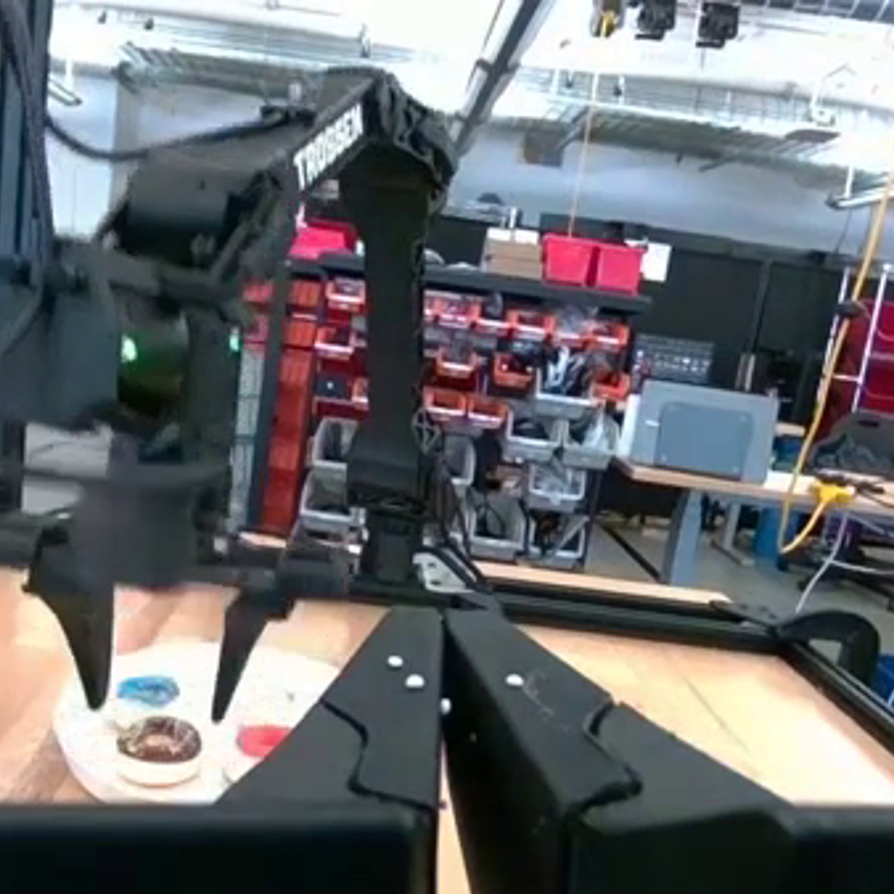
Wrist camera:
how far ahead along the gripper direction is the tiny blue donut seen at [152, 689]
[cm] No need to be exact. 34 cm
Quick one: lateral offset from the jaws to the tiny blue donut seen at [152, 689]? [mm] 133 mm to the left
